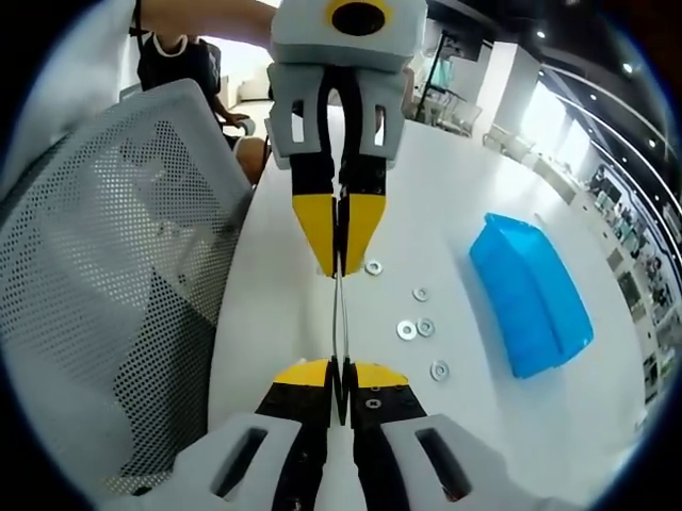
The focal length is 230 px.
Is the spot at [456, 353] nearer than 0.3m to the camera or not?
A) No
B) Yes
B

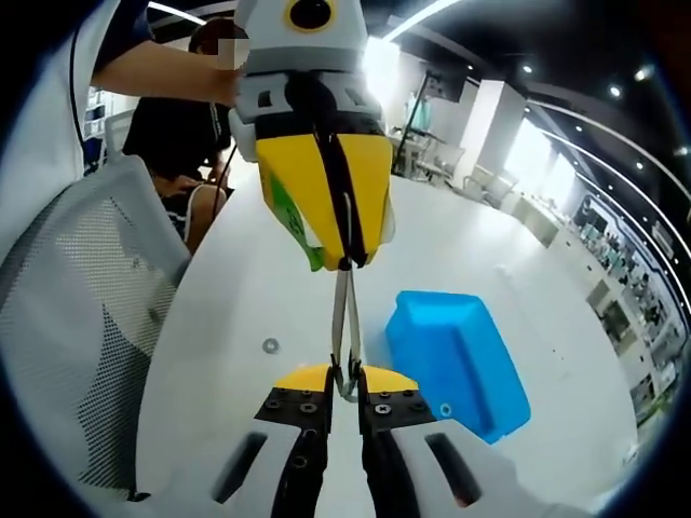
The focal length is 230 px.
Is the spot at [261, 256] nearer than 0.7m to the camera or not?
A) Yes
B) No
A

